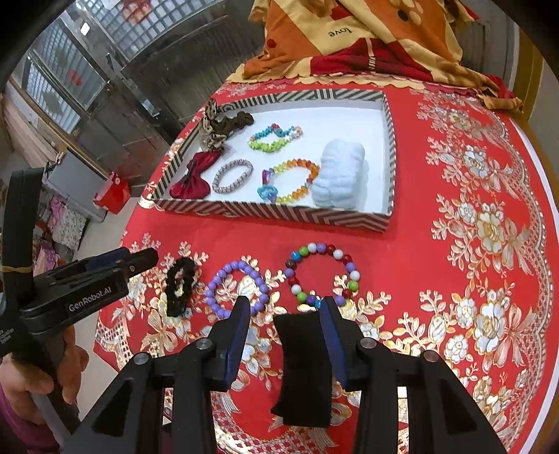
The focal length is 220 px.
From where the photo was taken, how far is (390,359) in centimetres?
6.4

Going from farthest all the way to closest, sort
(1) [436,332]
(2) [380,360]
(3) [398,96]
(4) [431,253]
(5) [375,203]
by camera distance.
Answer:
(3) [398,96]
(5) [375,203]
(4) [431,253]
(1) [436,332]
(2) [380,360]

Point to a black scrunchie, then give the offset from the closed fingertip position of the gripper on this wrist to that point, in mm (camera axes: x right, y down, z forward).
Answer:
(180,286), offset (-130, 12, 120)

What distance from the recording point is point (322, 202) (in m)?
0.21

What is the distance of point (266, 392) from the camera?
6.86 inches

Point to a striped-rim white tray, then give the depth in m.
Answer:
(279, 213), 0.221 m

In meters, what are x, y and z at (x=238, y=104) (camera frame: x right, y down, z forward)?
(-0.082, -0.268, 0.331)

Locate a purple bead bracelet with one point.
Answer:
(237, 287)

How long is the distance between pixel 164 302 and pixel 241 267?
12.4 centimetres

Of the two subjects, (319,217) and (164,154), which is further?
(164,154)

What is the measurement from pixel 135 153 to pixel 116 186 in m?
0.78

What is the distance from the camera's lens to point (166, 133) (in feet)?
3.38

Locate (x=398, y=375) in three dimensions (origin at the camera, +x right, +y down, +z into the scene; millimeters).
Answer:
(44, 48, 62)

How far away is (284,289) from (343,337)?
0.13 m

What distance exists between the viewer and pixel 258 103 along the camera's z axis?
32.2cm

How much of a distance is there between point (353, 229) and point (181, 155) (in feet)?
1.00

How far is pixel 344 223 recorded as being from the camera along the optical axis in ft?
0.67

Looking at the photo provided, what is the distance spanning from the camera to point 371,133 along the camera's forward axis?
0.25 metres

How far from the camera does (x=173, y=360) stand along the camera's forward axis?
70 millimetres

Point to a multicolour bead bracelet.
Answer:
(321,272)

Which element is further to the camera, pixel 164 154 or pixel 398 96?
pixel 164 154
